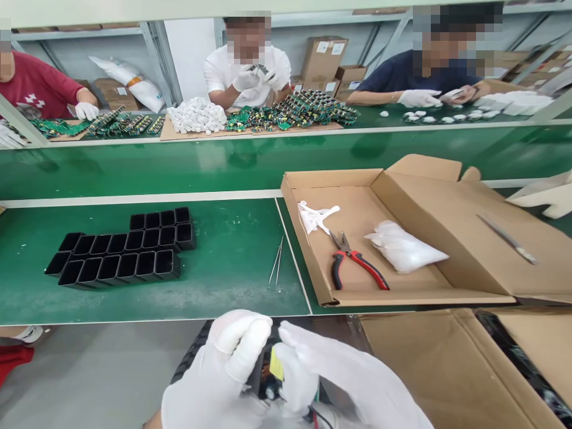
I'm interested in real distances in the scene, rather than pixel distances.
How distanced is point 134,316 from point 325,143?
130.7 cm

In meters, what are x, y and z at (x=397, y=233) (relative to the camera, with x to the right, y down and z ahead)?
(0.201, 0.048, 0.451)

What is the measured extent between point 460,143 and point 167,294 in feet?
5.94

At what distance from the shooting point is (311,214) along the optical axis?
0.50 meters

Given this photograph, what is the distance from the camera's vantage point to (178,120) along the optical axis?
28.81 inches

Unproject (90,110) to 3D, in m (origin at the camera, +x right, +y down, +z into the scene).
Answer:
(-0.831, -0.608, 0.661)

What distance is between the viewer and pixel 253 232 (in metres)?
0.45

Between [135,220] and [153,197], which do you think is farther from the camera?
[153,197]

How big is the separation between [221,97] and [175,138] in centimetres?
36.7

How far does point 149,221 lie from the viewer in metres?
0.36

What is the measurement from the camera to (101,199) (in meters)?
0.43

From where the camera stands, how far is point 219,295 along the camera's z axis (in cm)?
33.3

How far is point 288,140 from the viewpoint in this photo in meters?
0.96

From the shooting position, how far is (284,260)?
0.41 metres

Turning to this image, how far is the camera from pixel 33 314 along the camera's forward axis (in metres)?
0.23

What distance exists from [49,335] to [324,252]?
4.429 ft

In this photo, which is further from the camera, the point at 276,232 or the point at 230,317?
the point at 276,232

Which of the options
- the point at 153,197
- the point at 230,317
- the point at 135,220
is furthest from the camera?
the point at 153,197

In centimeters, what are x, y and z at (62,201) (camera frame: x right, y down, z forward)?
(-62.8, -5.0, 41.0)

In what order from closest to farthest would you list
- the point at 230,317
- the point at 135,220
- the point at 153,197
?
the point at 230,317 → the point at 135,220 → the point at 153,197

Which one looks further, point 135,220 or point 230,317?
point 135,220

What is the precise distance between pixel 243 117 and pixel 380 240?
786 mm

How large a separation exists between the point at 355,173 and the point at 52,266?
2.408 ft
